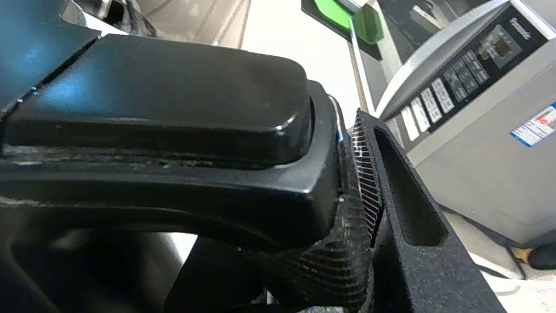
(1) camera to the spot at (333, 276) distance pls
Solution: 0.066 m
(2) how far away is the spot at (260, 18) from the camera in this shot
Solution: 0.718 m
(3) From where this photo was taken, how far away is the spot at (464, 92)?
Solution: 0.463 m
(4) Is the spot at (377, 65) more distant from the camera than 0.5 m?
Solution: yes
